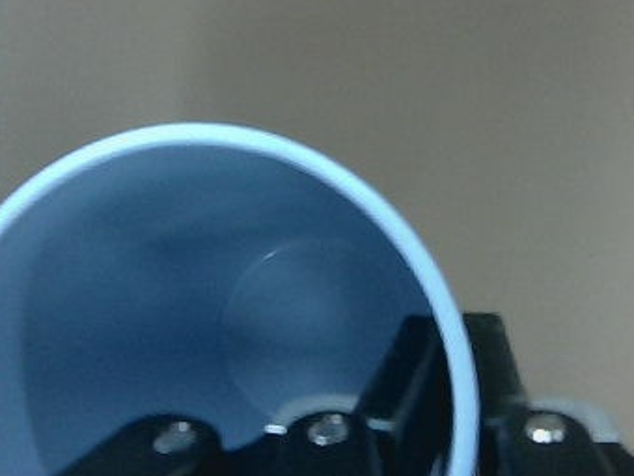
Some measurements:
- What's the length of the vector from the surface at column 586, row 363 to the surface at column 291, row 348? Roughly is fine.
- Roughly 12 centimetres in a straight line.
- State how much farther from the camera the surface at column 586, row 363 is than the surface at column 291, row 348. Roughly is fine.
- 7 centimetres more distance.
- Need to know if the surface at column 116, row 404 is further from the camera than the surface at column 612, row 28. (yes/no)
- no
